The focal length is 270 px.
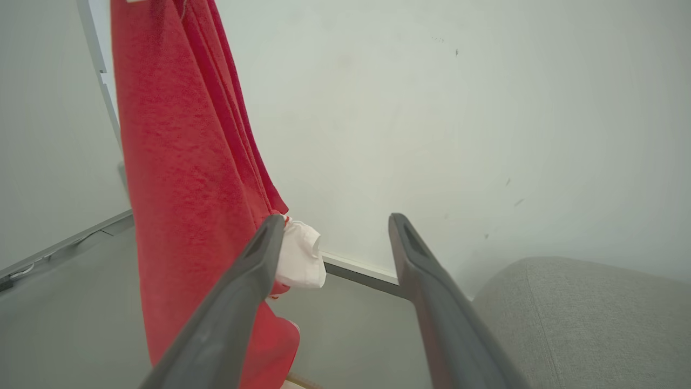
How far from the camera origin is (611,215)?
45.9 centimetres

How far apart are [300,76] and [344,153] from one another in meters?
0.18

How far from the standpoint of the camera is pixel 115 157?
31.25 inches

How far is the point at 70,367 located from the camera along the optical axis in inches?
20.42

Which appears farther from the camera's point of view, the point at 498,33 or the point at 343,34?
the point at 343,34

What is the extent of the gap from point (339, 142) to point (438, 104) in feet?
0.72

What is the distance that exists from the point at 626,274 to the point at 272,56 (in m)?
0.73

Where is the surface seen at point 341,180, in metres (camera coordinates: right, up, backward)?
(-0.013, 0.083, -0.634)

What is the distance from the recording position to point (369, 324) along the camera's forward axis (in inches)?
25.85

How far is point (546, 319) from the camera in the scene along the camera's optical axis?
1.032ft

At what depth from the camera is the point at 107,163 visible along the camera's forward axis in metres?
0.78

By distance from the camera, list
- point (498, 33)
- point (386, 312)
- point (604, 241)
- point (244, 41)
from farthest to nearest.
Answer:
1. point (386, 312)
2. point (244, 41)
3. point (604, 241)
4. point (498, 33)

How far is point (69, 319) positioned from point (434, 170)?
93.1cm

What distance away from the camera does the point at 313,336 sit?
2.048 feet

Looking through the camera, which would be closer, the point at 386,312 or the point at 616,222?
the point at 616,222

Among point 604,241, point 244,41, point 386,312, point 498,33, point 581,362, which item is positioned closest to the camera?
point 581,362

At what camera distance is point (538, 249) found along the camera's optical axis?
1.754 feet

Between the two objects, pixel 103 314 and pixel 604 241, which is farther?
pixel 103 314

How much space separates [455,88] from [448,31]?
9.0cm

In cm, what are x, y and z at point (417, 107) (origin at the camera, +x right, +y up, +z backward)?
(13.3, 20.5, -50.3)

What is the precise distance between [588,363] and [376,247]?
46.7cm

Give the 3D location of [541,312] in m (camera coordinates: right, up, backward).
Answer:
(0.243, -0.123, -0.325)

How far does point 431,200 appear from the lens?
0.57 meters
